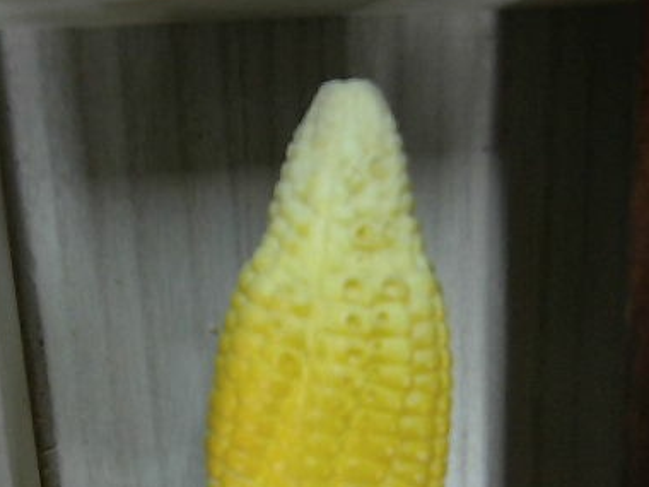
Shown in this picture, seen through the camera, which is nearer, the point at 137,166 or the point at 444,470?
the point at 444,470

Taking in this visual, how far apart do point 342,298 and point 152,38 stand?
0.297ft

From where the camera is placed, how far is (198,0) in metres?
0.155

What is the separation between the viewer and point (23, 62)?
18.0cm

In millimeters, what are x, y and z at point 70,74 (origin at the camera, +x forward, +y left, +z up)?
(184, 59, 39)

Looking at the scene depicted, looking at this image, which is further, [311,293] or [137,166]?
[137,166]

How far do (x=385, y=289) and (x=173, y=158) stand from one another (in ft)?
0.269

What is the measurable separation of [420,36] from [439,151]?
0.029m

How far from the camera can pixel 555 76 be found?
0.213m

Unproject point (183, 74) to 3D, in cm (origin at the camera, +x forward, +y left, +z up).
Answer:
(19.2, 3.4, 4.1)

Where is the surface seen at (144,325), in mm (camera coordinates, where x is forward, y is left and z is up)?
(199, 46, -21)

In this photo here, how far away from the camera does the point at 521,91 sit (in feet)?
0.694

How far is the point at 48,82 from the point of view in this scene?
0.183 m

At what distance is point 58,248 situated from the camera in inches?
7.44

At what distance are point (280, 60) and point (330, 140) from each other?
2.53 inches

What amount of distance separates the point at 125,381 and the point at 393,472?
92 mm

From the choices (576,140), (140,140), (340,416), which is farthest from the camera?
(576,140)

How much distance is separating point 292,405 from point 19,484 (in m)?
0.074

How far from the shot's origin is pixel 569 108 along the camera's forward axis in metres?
0.216

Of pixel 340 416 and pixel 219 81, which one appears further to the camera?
pixel 219 81

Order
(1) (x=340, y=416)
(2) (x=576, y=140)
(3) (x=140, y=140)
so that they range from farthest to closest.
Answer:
(2) (x=576, y=140) → (3) (x=140, y=140) → (1) (x=340, y=416)

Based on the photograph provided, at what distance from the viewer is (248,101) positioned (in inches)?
7.79

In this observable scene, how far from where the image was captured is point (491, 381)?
0.223m
